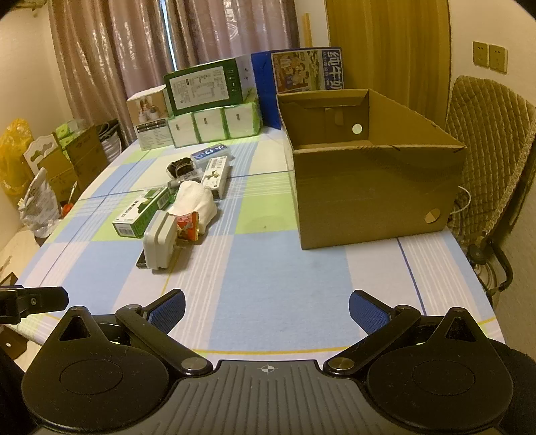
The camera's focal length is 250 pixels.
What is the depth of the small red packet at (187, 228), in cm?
35.6
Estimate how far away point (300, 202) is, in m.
0.269
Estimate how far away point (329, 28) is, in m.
0.609
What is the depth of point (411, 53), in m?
0.624
